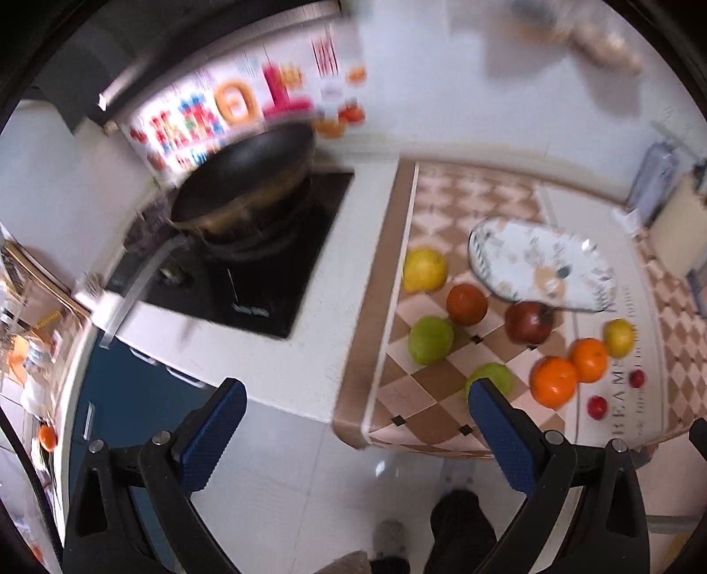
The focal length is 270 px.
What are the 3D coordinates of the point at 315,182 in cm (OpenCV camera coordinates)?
(-8.7, -25.5, 53.9)

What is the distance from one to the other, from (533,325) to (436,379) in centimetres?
13.1

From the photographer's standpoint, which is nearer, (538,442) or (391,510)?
(538,442)

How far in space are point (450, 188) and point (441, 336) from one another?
32.5 centimetres

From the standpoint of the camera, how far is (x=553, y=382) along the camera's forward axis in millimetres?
233

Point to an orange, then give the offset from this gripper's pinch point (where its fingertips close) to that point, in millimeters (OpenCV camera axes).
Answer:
(553, 382), offset (221, 56, 102)

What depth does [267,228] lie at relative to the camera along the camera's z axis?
0.406m

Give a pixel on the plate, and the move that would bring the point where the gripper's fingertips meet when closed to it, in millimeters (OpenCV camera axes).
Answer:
[539, 261], offset (284, -96, 215)

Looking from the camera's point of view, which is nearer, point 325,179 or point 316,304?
point 316,304

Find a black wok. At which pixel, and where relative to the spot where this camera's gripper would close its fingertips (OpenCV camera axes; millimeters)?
(248, 177), offset (-223, -291, 356)

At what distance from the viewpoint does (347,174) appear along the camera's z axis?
541mm

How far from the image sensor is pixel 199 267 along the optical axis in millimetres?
468

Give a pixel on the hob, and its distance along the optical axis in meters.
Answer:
(265, 274), 0.421 meters

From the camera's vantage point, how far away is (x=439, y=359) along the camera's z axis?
296mm

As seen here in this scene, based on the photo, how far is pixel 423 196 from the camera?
465 mm

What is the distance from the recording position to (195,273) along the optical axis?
1.520 feet

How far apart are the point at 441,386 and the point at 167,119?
935 millimetres

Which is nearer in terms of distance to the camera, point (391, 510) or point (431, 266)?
point (431, 266)

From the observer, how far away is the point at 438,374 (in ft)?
0.986

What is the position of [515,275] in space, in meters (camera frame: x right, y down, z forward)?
(0.229, -0.037, 0.341)

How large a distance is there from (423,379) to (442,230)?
0.244m
